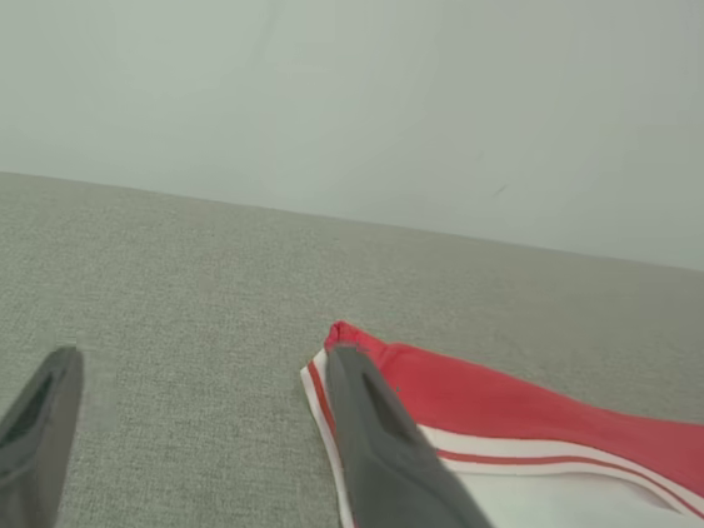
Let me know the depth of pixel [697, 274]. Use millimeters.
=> approx. 562 millimeters
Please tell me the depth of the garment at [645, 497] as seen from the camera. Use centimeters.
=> approx. 23.8 centimeters
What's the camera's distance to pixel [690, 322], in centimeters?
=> approx. 45.5 centimeters
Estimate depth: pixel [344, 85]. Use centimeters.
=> approx. 63.9 centimeters
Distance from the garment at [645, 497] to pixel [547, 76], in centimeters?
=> approx. 50.9 centimeters
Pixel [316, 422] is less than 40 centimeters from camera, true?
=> yes
